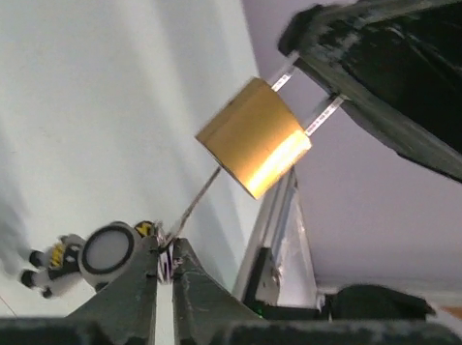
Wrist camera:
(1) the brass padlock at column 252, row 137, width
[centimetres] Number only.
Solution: 2.8
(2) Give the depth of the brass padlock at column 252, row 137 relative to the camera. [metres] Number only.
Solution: 0.122
